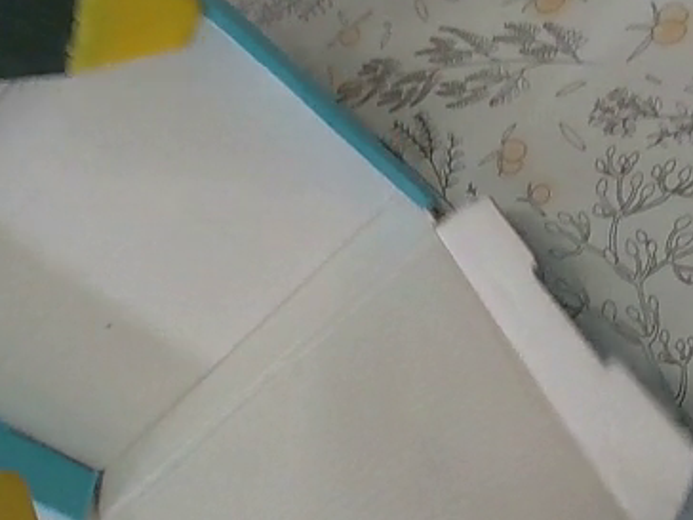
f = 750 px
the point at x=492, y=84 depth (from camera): 277 mm
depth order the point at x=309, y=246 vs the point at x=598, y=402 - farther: the point at x=309, y=246
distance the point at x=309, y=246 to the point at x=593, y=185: 110 mm
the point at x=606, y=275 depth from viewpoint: 237 mm
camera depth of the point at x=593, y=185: 246 mm
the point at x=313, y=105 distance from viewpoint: 245 mm
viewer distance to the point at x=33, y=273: 278 mm
